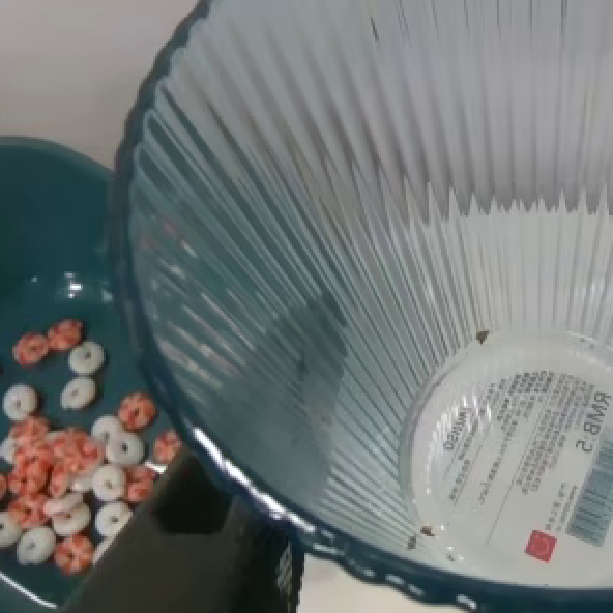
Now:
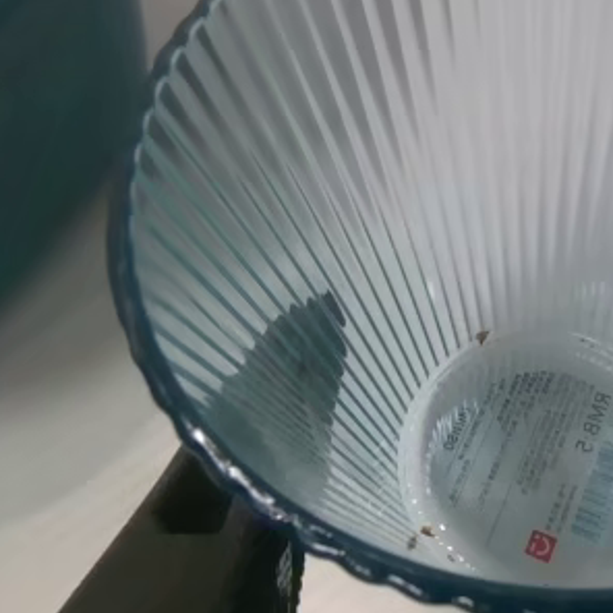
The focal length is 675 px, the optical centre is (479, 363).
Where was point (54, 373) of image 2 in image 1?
hidden
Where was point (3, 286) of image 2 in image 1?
hidden
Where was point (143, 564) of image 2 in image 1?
on the gripper
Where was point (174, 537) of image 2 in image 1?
on the gripper
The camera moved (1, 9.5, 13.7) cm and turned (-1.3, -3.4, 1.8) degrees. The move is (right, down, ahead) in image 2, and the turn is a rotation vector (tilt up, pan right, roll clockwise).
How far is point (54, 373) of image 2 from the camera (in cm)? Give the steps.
In image 1: hidden, so can't triangulate
Estimated depth ≈ 18.4 cm
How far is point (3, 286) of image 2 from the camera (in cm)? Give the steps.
In image 1: hidden, so can't triangulate
Estimated depth ≈ 16.7 cm
